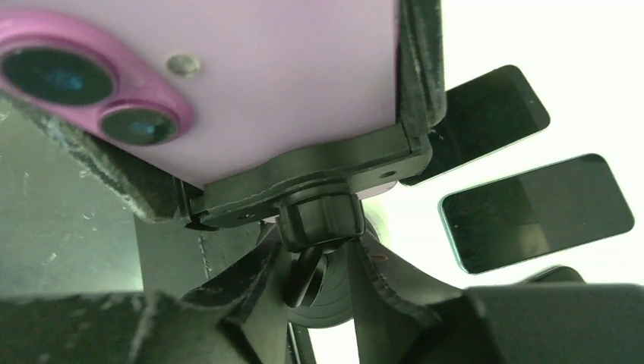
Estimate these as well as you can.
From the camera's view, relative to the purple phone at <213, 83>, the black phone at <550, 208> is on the right.
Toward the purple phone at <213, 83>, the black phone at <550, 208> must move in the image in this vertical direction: up.
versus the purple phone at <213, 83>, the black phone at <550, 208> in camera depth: farther
